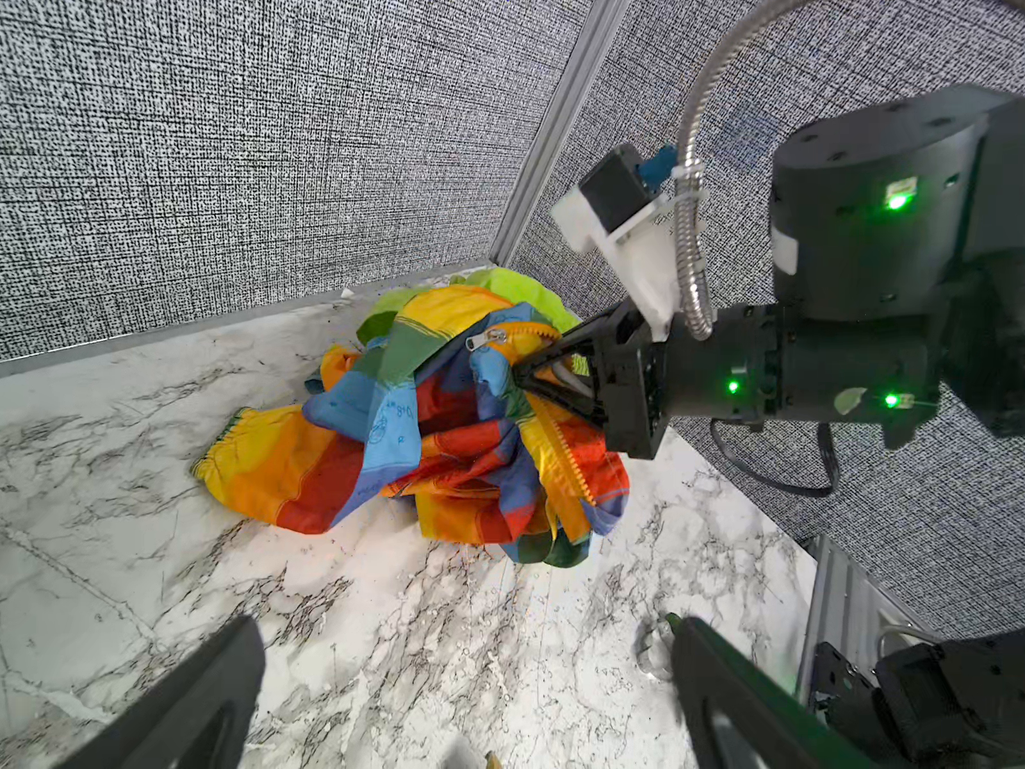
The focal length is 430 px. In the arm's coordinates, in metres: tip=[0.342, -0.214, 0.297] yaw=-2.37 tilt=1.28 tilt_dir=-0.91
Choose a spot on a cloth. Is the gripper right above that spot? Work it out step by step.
Cloth: pixel (523, 492)
Where the gripper would land: below the picture
Error right in the picture ≈ 0.100 m
Error up in the picture ≈ 0.141 m
Picture right, in the arm's axes = (cos(yaw), sin(yaw)) = (cos(-2.37), sin(-2.37)) = (-0.717, -0.697)
Picture up, in the arm's axes = (-sin(yaw), cos(yaw)) = (0.697, -0.717)
Move = error right × picture right + error up × picture up = 0.100 × (-0.717, -0.697) + 0.141 × (0.697, -0.717) = (0.027, -0.171) m
New position = tip + move = (0.342, -0.214) + (0.027, -0.171) = (0.369, -0.385) m
Length of the move = √(0.027² + (-0.171)²) = 0.173 m
Lined up (within 0.02 m)? 0.173 ≥ 0.02, so no
